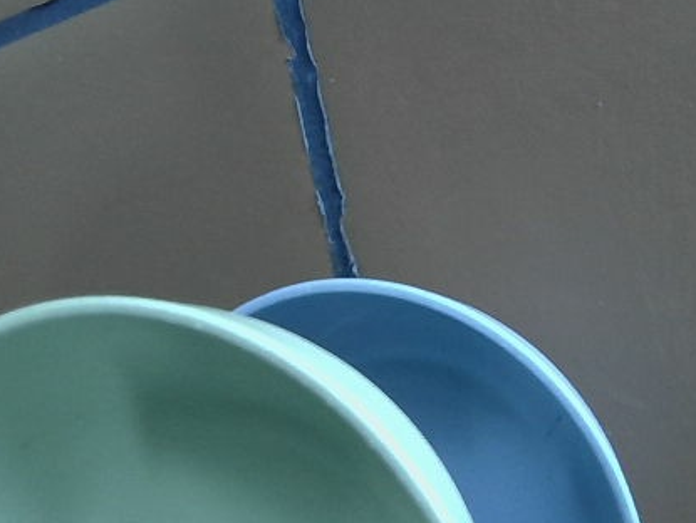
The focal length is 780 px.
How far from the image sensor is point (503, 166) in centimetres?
23.0

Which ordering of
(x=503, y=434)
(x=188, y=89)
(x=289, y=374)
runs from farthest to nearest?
(x=188, y=89) → (x=503, y=434) → (x=289, y=374)

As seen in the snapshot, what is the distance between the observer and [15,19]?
0.30 metres

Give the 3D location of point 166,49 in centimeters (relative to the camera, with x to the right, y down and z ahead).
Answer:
(-6.4, -7.5, 27.7)

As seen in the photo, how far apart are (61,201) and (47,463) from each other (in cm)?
13.4

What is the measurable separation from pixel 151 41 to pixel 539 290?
16.2cm

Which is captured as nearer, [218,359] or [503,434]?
[218,359]

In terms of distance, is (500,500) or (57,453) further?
(500,500)

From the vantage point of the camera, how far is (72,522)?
20.0cm

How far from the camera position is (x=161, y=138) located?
28.1 centimetres

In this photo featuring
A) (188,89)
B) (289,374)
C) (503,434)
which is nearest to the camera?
(289,374)

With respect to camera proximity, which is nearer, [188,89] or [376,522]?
[376,522]

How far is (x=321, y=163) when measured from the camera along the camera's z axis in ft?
0.84

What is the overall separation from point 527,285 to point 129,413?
0.377 ft

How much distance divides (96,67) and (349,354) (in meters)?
0.14

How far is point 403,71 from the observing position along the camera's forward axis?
0.24 m

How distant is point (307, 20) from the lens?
0.25 metres

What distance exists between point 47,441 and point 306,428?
6.1cm

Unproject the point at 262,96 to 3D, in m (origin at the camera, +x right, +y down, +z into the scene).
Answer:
(-0.029, -0.056, 0.263)

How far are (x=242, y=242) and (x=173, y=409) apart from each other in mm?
88

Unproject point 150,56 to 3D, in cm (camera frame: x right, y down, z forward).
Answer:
(-7.0, -7.3, 28.0)

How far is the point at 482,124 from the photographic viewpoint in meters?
0.23

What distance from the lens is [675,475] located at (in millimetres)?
216
